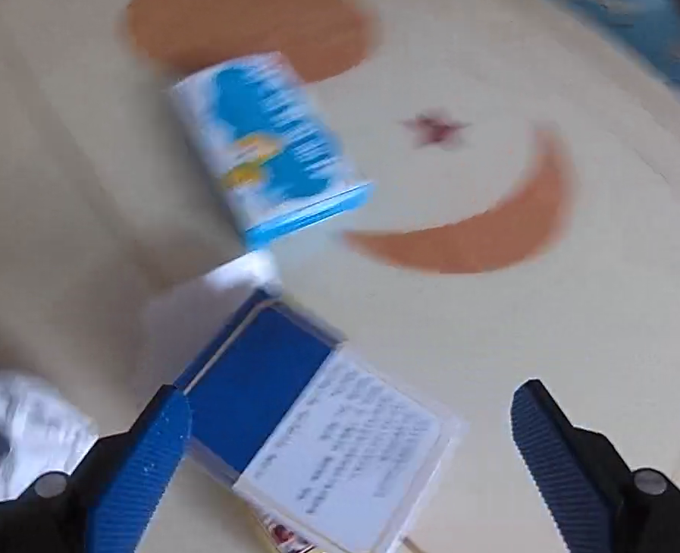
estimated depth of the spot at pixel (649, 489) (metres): 0.064
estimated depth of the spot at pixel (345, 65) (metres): 0.309
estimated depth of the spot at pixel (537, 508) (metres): 0.179
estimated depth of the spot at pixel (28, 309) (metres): 0.183
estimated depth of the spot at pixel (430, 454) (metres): 0.141
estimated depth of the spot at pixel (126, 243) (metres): 0.210
